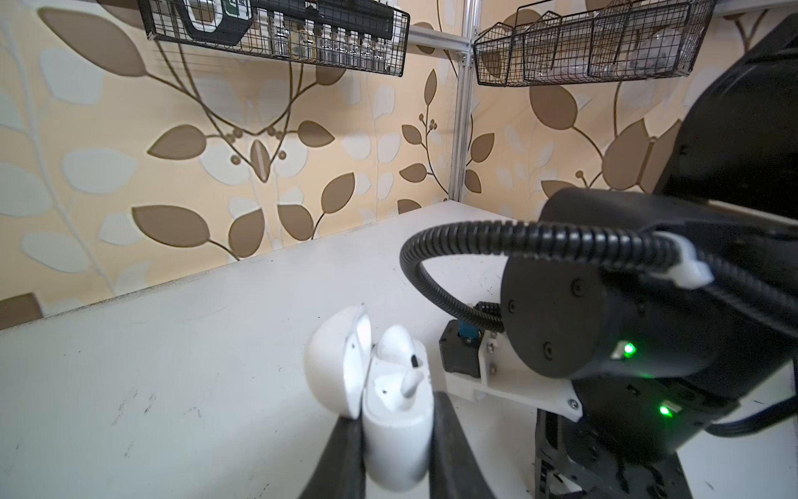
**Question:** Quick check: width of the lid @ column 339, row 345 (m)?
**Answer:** 0.020 m.

